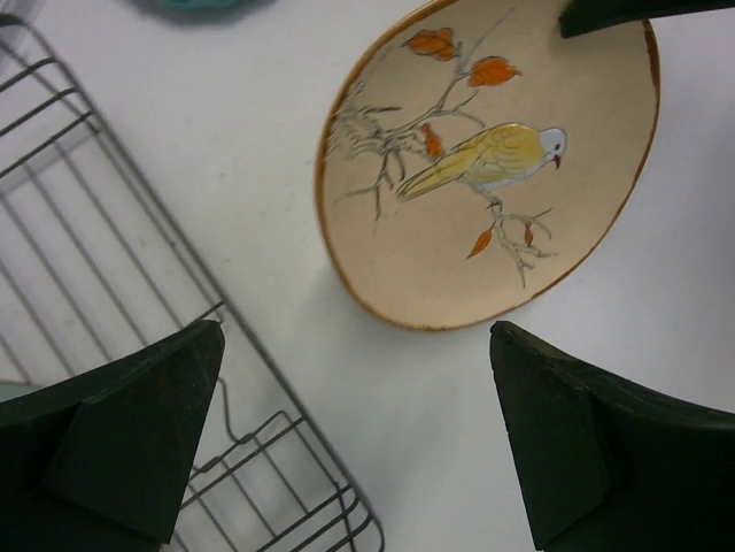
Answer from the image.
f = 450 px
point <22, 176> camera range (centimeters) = 37.2
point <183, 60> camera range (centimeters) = 38.1
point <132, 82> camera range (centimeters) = 37.9
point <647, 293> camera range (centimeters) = 37.1
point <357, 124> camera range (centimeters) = 20.1
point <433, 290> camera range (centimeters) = 28.0
